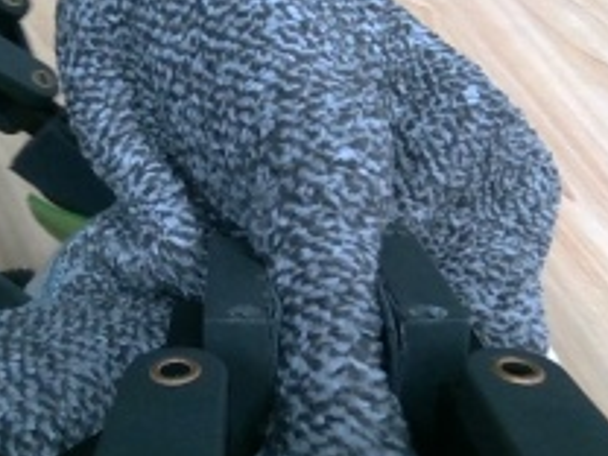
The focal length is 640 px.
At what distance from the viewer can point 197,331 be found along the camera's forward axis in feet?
0.281

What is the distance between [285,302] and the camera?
8.5 centimetres

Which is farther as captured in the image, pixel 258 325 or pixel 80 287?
pixel 80 287

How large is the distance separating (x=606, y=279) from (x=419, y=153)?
0.162 m

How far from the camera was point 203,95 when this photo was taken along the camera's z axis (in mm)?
98

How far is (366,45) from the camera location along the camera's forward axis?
0.371 feet

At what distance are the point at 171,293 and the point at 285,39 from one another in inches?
1.73

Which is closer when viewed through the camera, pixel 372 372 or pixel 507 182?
pixel 372 372

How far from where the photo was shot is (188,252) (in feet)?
0.320

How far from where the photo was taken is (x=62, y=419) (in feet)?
0.280

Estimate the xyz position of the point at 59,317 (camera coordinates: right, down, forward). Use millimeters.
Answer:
(-38, 14, 95)

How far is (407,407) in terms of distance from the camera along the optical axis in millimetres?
80

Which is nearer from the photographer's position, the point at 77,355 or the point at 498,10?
the point at 77,355

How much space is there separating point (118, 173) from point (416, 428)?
0.062 metres

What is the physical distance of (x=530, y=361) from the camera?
0.076 meters

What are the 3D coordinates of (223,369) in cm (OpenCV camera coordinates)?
(-0.9, 1.6, 7.1)

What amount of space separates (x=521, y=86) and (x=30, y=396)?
247 millimetres

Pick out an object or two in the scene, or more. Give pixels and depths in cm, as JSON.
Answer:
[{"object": "grey knitted cloth", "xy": [296, 133], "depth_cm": 9.2}]
